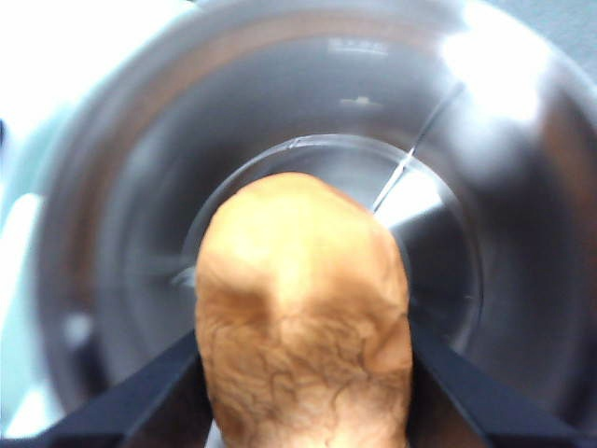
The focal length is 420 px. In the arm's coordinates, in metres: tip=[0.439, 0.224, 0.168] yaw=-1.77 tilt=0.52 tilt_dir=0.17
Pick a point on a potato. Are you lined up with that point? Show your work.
Potato: pixel (303, 327)
Spot straight below the gripper: (309, 323)
Error right in the image ≈ 0.007 m
Error up in the image ≈ 0.005 m
Image right, in the arm's axes = (cos(yaw), sin(yaw)) = (cos(-1.77), sin(-1.77)) = (-0.198, -0.980)
Image up, in the arm's axes = (-sin(yaw), cos(yaw)) = (0.980, -0.198)
Move = error right × image right + error up × image up = 0.007 × (-0.198, -0.980) + 0.005 × (0.980, -0.198) = (0.004, -0.008) m
Target = tip + move = (0.439, 0.224) + (0.004, -0.008) = (0.443, 0.216) m
Distance to move = √(0.004² + (-0.008)²) = 0.009 m
Lined up (within 0.02 m)? 0.009 < 0.02, so yes
